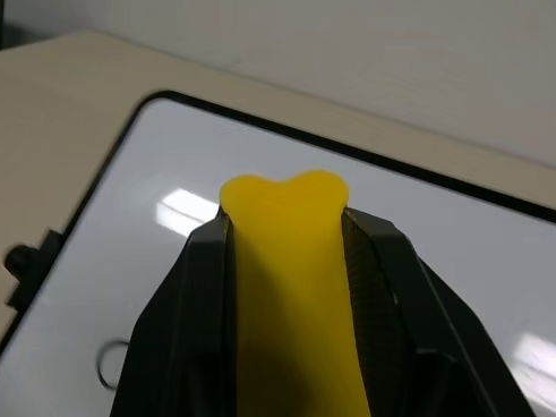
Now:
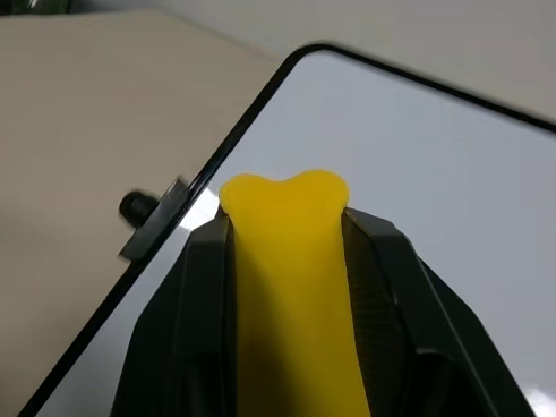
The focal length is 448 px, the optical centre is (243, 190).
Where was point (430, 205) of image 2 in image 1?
hidden
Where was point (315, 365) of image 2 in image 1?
moved
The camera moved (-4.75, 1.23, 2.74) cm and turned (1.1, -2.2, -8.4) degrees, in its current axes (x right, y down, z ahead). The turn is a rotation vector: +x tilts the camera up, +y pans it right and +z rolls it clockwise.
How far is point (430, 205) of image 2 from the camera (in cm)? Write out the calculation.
In image 1: hidden, so can't triangulate
Depth by eye ≈ 13.4 cm
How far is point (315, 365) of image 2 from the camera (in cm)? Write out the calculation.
In image 1: it moved, so can't triangulate
Depth by eye ≈ 8.8 cm
